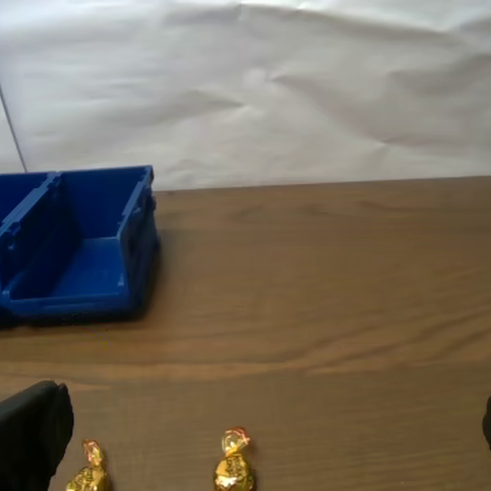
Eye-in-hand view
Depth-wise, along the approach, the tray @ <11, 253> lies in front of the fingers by 23 cm.
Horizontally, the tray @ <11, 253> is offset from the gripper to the left.
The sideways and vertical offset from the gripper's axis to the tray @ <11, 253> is 22 cm to the left and 10 cm down.
